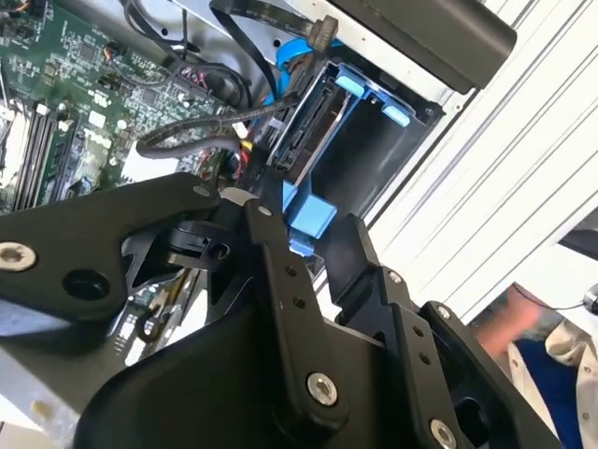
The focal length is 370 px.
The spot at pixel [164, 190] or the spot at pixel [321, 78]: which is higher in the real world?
It's the spot at pixel [164, 190].
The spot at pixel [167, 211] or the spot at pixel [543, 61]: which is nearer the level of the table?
It's the spot at pixel [543, 61].
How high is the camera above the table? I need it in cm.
The camera is at 36.3 centimeters.
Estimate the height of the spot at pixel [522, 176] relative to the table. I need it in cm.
It's 0.0 centimeters up.
